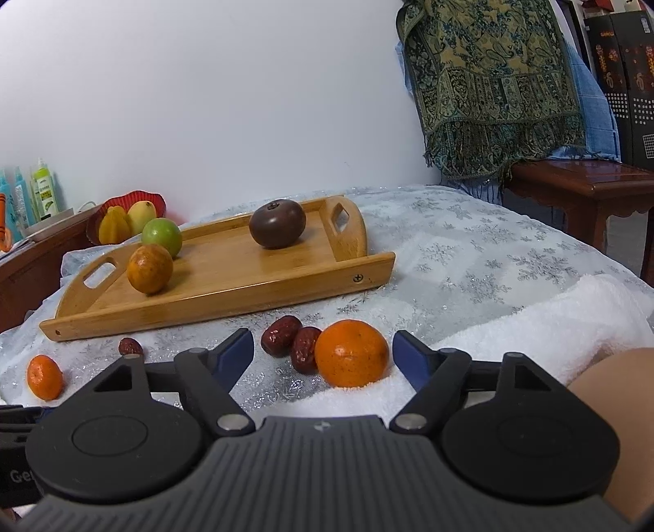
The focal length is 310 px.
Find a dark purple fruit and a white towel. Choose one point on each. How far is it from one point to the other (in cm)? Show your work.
Dark purple fruit: pixel (278, 224), depth ≈ 32.9 cm
White towel: pixel (550, 339), depth ≈ 11.8 cm
Difference in the image plane ≈ 18.2 cm
Depth difference = 32.9 - 11.8 = 21.1 cm
Total distance = √(difference in the image plane² + depth difference²) = √(18.2² + 21.1²) = 27.9 cm
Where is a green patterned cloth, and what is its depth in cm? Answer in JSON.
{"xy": [489, 69], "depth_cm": 60.9}
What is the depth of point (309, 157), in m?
0.77
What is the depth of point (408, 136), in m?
0.77
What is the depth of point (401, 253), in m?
0.30
